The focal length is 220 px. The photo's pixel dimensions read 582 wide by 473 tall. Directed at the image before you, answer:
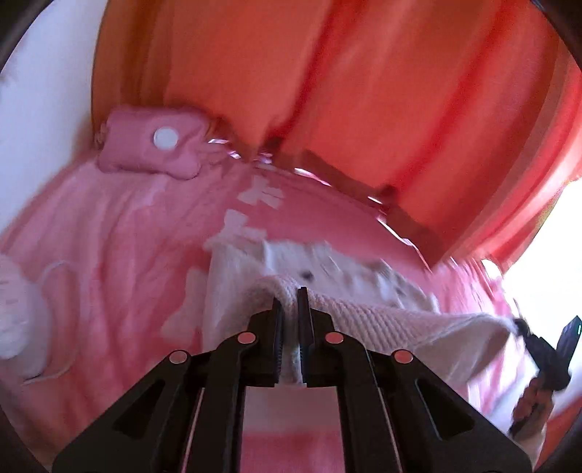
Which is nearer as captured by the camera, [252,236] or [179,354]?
[179,354]

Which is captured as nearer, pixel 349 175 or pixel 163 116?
pixel 163 116

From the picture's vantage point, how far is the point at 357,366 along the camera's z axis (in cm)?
6.3

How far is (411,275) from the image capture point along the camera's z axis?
50.2cm

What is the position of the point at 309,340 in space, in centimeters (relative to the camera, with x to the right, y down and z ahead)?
(0.8, 4.1, 8.4)

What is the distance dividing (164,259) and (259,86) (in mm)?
383

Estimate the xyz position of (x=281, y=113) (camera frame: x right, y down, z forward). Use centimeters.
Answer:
(-1.7, -28.1, 44.7)

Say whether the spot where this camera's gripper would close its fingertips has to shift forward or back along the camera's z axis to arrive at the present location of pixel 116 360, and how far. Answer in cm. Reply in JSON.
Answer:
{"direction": "forward", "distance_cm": 4.3}

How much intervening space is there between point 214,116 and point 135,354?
0.488m

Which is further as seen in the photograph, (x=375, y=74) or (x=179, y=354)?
(x=375, y=74)

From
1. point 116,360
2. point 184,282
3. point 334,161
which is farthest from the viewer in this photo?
point 334,161

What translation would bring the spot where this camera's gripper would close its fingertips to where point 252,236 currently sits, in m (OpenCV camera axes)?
(-0.064, -0.039, 0.260)

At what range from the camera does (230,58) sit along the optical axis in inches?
13.31

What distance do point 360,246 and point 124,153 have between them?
0.564 m

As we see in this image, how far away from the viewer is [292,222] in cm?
46.4

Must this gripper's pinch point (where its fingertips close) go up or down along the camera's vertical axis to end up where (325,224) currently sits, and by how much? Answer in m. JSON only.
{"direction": "up", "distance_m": 0.067}

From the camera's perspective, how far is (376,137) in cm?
46.6

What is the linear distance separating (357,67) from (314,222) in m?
0.359

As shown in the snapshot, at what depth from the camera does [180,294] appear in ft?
0.883

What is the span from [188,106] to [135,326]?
0.458 metres

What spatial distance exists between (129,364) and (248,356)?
8.78 inches

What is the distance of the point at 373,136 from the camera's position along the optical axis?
1.533 feet

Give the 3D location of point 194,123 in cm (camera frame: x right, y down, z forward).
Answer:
(-21.4, -25.7, 42.3)

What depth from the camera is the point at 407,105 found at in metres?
0.392

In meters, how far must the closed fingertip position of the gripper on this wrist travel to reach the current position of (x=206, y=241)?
0.249

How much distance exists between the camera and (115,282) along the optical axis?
233mm

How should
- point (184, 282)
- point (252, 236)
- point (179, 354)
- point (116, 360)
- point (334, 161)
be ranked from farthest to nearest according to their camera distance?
point (334, 161) → point (252, 236) → point (184, 282) → point (116, 360) → point (179, 354)
